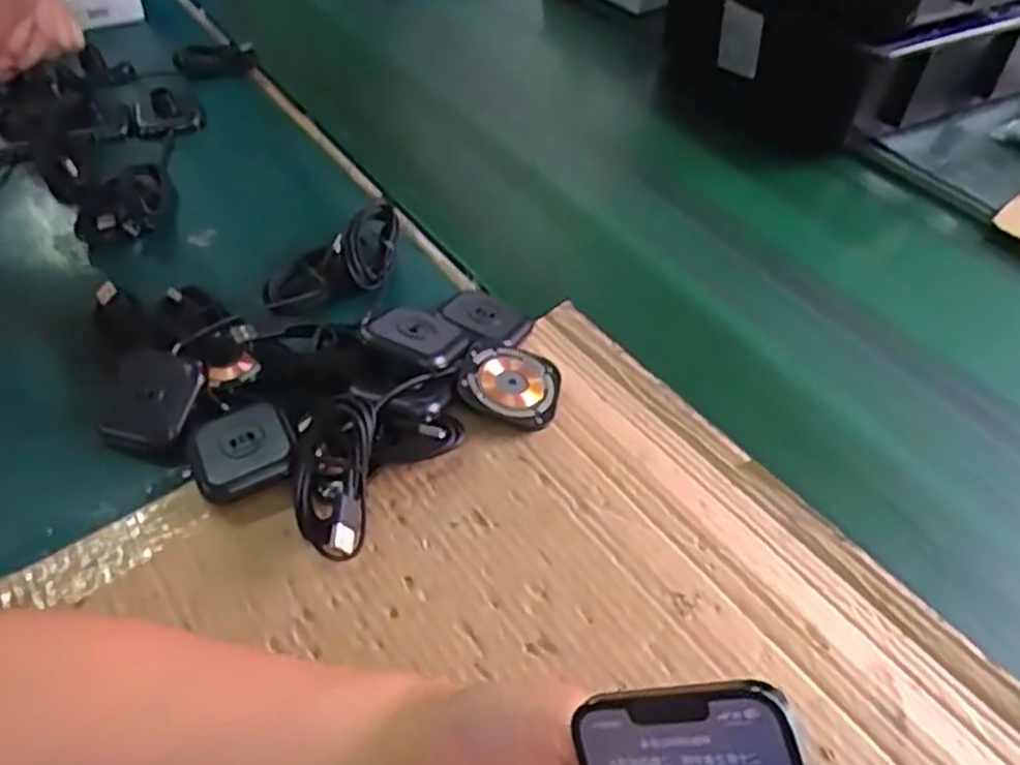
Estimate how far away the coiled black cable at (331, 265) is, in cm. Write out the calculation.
Opposite edges: (267, 308), (396, 213)
True size ≈ 11.0 cm
Apparent size = √((396 − 267)² + (308 − 213)²) = 160 px
Focal length ≈ 780 px
Distance from the camera = focal length × true size / apparent size = 780 × 11.0 / 160 = 53.6 cm
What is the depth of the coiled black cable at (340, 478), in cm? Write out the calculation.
Opposite edges: (346, 393), (328, 559)
True size ≈ 8.8 cm
Apparent size = √((346 − 328)² + (559 − 393)²) = 167 px
Distance from the camera = focal length × true size / apparent size = 780 × 8.8 / 167 = 41.1 cm
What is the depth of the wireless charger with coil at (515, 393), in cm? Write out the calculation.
Opposite edges: (463, 366), (557, 403)
True size ≈ 6.1 cm
Apparent size = √((557 − 463)² + (403 − 366)²) = 101 px
Distance from the camera = focal length × true size / apparent size = 780 × 6.1 / 101 = 47.1 cm
